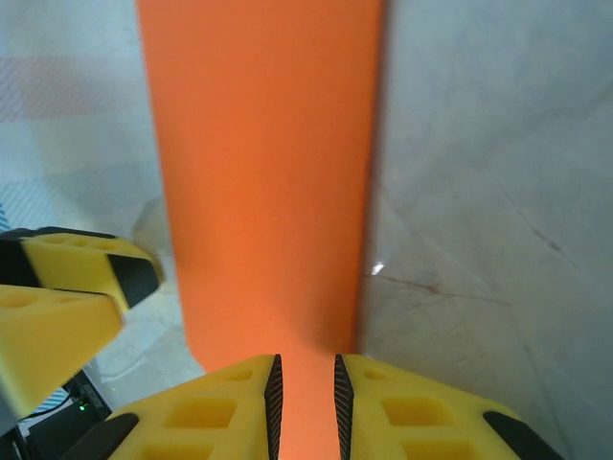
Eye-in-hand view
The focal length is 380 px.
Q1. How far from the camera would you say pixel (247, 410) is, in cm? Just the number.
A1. 6.4

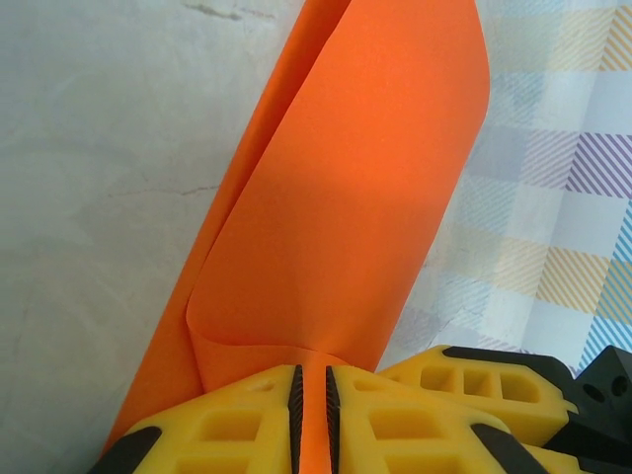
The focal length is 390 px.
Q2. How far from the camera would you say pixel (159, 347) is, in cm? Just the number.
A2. 6.6

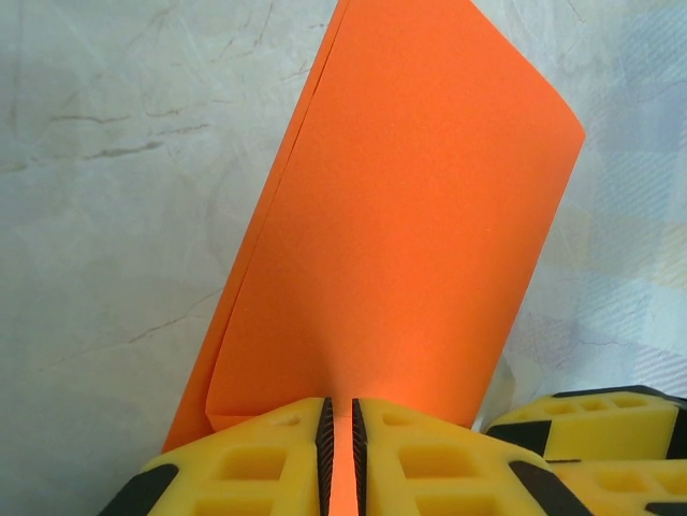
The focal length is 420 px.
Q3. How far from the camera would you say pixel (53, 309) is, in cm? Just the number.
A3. 5.6

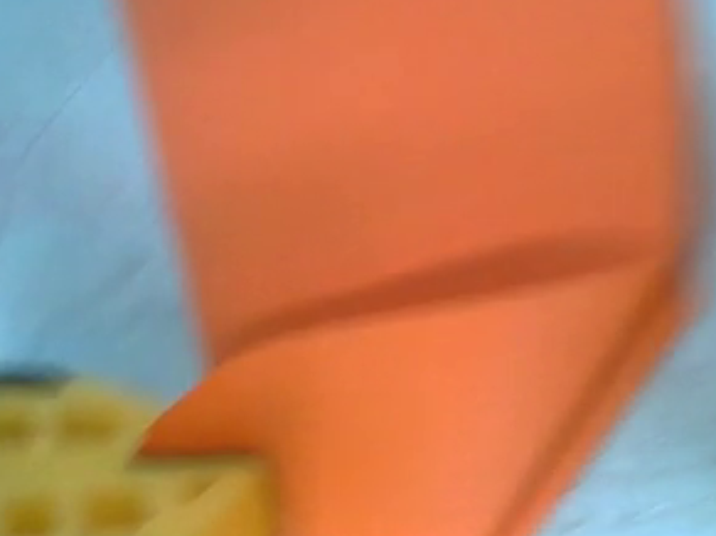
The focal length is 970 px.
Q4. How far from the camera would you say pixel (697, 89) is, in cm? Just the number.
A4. 10.9

